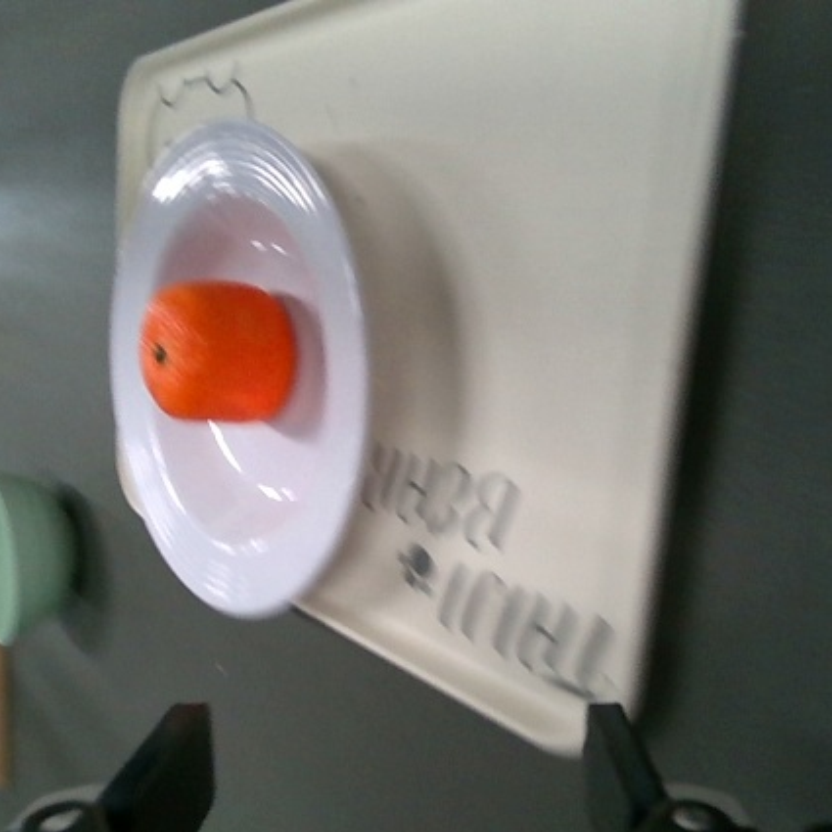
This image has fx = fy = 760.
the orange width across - 6.8 cm
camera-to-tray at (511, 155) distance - 26.1 cm
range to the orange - 31.8 cm
